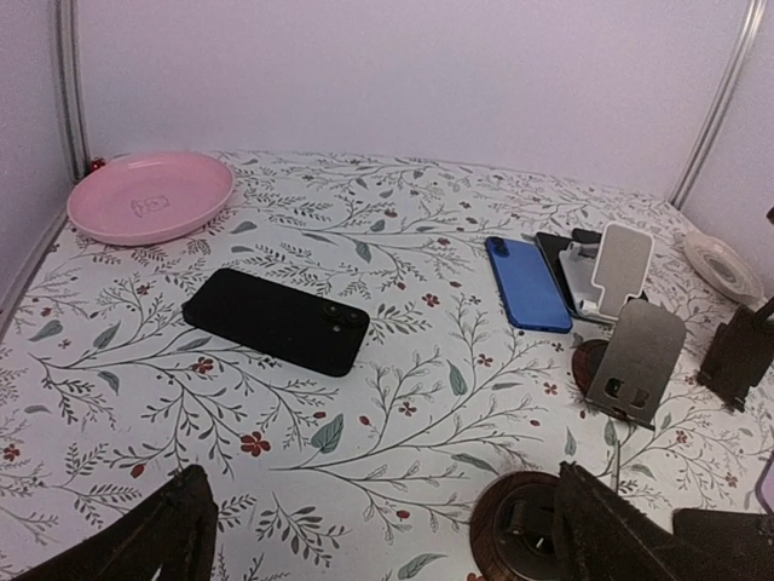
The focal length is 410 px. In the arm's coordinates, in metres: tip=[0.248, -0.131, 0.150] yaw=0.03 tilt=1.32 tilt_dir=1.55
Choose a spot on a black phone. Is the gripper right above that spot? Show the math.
Black phone: pixel (305, 329)
Going straight down, the gripper lands at: (334, 580)
Offset right in the picture ≈ -0.036 m
Offset up in the picture ≈ 0.183 m
Picture right, in the arm's axes = (cos(yaw), sin(yaw)) = (cos(0.03), sin(0.03)) = (1.000, 0.030)
Picture up, in the arm's axes = (-sin(yaw), cos(yaw)) = (-0.030, 1.000)
Move = offset right × picture right + offset up × picture up = -0.036 × (1.000, 0.030) + 0.183 × (-0.030, 1.000) = (-0.041, 0.182) m
Goal = tip + move = (0.248, -0.131) + (-0.041, 0.182) = (0.207, 0.051) m
Length of the move = √((-0.041)² + 0.182²) = 0.187 m
Lined up (within 0.02 m)? 0.187 ≥ 0.02, so no
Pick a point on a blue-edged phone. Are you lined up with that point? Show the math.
Blue-edged phone: pixel (530, 295)
Going straight down, the gripper lands at: (334, 580)
Offset right in the picture ≈ 0.180 m
Offset up in the picture ≈ 0.263 m
Picture right, in the arm's axes = (cos(yaw), sin(yaw)) = (cos(0.03), sin(0.03)) = (1.000, 0.030)
Picture up, in the arm's axes = (-sin(yaw), cos(yaw)) = (-0.030, 1.000)
Move = offset right × picture right + offset up × picture up = 0.180 × (1.000, 0.030) + 0.263 × (-0.030, 1.000) = (0.172, 0.268) m
Goal = tip + move = (0.248, -0.131) + (0.172, 0.268) = (0.420, 0.137) m
Length of the move = √(0.172² + 0.268²) = 0.318 m
Lined up (within 0.02 m)? 0.318 ≥ 0.02, so no
